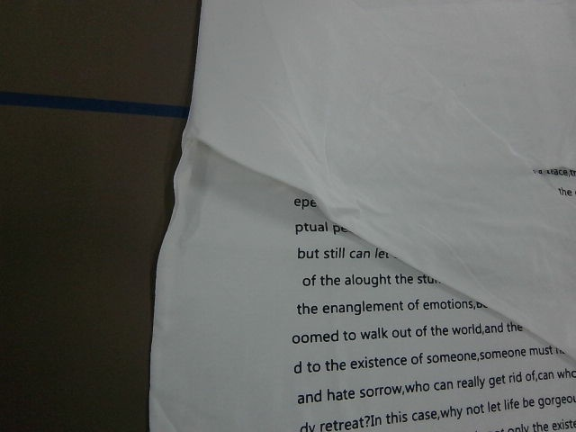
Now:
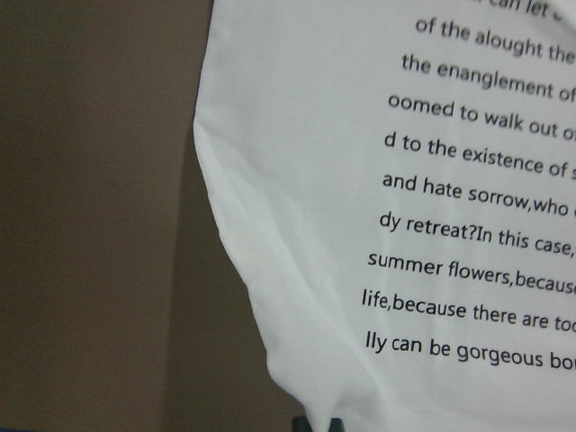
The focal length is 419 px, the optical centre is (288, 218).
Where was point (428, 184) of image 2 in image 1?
[330, 393]
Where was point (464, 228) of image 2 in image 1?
[361, 419]
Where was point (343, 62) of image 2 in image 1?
[255, 319]
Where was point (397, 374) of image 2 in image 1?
out of view
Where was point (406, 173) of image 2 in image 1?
[313, 389]
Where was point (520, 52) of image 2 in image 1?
[375, 282]
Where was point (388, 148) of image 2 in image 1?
[297, 374]
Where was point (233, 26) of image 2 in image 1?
[170, 311]
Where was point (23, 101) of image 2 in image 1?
[7, 409]
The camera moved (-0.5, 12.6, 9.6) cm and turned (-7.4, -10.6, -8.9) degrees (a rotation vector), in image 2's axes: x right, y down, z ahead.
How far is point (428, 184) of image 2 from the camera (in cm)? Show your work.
In image 1: (330, 393)
Lens distortion: small
Without the rotation = (330, 393) rotated by (7.4, 10.6, 8.9) degrees = (383, 347)
Parallax in y = 347 - 184 = 163 px
Pixels from centre = 347 - 218 = 129 px
Depth = (focal length * move down - pixels from centre * move ahead) / parallax = (419 * 12.6 - 129 * 9.6) / 163 = (5279.4 - 1238.4) / 163 = 4041 / 163 = 24.8 cm
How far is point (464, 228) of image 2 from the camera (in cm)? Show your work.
In image 1: (361, 419)
Lens distortion: small
Without the rotation = (361, 419) rotated by (7.4, 10.6, 8.9) degrees = (410, 378)
Parallax in y = 378 - 228 = 150 px
Pixels from centre = 378 - 218 = 160 px
Depth = (focal length * move down - pixels from centre * move ahead) / parallax = (419 * 12.6 - 160 * 9.6) / 150 = (5279.4 - 1536) / 150 = 3743.4 / 150 = 25.0 cm
